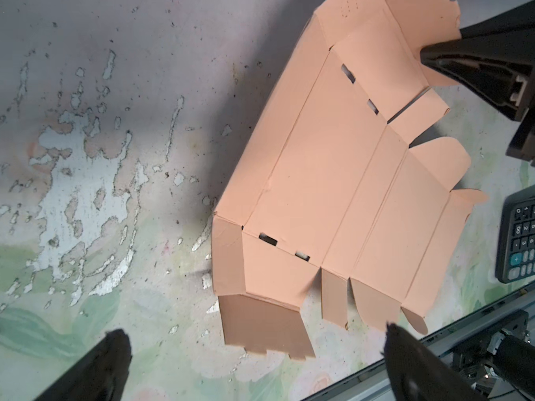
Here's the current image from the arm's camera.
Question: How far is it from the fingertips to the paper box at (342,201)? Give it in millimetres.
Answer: 173 mm.

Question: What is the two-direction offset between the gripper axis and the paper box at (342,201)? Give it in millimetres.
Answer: Right by 80 mm, down by 39 mm.

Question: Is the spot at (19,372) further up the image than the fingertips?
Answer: No.

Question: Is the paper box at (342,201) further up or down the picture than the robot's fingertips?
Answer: Up.

